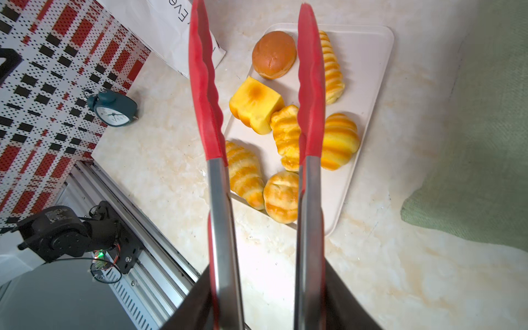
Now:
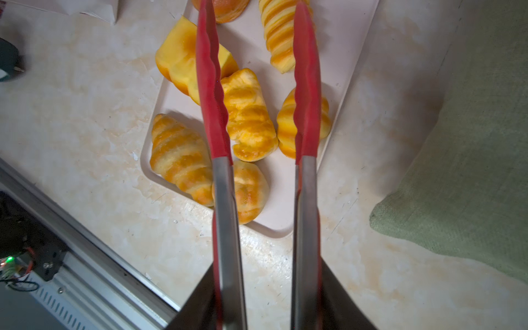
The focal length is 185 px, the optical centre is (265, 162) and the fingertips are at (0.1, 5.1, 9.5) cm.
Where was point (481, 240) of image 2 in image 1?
[501, 216]
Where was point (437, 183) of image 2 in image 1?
[451, 172]
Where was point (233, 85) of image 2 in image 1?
[282, 116]
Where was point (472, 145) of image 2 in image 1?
[473, 139]
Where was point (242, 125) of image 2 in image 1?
[288, 142]
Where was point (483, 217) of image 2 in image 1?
[495, 194]
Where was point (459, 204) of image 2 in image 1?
[473, 185]
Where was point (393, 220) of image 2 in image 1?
[420, 209]
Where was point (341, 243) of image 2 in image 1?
[378, 246]
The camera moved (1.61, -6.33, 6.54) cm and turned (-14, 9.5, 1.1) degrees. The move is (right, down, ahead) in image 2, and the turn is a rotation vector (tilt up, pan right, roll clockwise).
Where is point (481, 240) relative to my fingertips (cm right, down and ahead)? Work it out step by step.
Match in image 1: (501, 216)
Lens distortion: small
With the camera's turn undone = (501, 216) rotated by (14, -9.5, -1.1) degrees = (429, 161)
Shift in y = 161 - 240 = -79 px
Pixels from centre = 161 - 162 = -1 px
Depth = (focal length × move down - pixels from centre × move ahead) / shift = (185 × (-6.33) - (-1) × 6.54) / (-79) = (-1171.05 - (-6.54)) / (-79) = -1164.51 / (-79) = 14.7 cm
Right of the camera ≈ 17.2 cm
Down from the camera ≈ 5.8 cm
From the fingertips = (right, down, depth) - fingertips = (17.2, 5.8, 14.7) - (0.1, 5.1, 9.5) = (17.1, 0.7, 5.2) cm
Between the fingers? no
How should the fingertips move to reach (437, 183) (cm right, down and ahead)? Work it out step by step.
Match in image 1: (451, 172)
Lens distortion: small
With the camera's turn undone = (451, 172) rotated by (14, -9.5, -1.1) degrees = (400, 125)
Shift in y = 125 - 183 = -58 px
Pixels from centre = 125 - 162 = -37 px
Depth = (focal length × move down - pixels from centre × move ahead) / shift = (185 × (-6.33) - (-37) × 6.54) / (-58) = (-1171.05 - (-241.98)) / (-58) = -929.07 / (-58) = 16.0 cm
Right of the camera = (x - centre x) × depth / focal length = (437 - 265) × 16.0 / 185 = 14.9 cm
Down from the camera = (y - centre y) × depth / focal length = (183 - 162) × 16.0 / 185 = 1.8 cm
From the fingertips = (right, down, depth) - fingertips = (14.9, 1.8, 16.0) - (0.1, 5.1, 9.5) = (14.8, -3.3, 6.5) cm
Between the fingers? no
